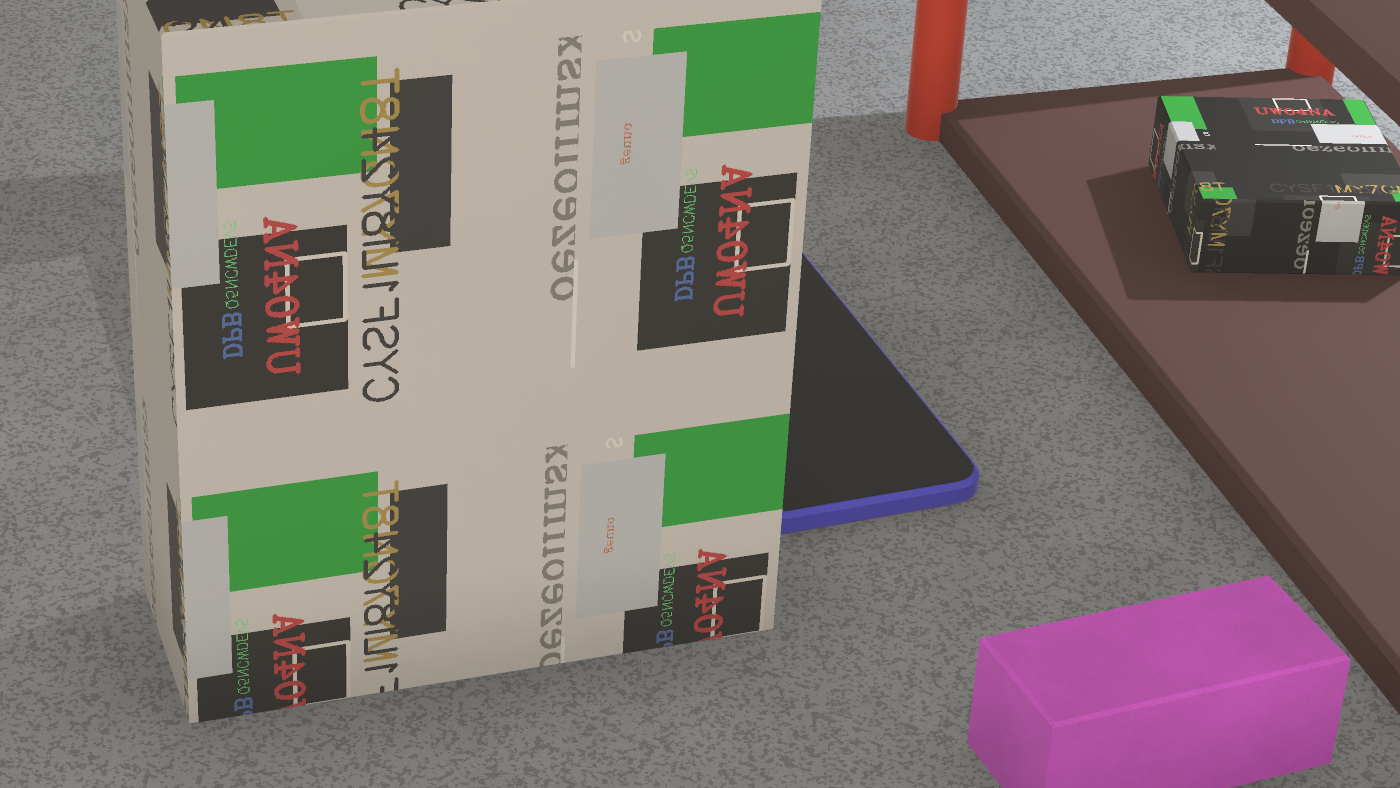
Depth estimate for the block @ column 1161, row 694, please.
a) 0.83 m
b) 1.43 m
a
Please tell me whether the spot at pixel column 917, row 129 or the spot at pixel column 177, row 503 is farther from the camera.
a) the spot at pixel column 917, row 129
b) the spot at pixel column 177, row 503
a
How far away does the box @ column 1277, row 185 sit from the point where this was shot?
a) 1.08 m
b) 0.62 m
a
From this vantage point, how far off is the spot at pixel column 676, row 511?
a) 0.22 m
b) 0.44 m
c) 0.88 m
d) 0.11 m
c
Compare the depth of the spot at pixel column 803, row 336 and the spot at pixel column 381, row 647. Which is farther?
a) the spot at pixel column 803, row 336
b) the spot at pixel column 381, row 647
a
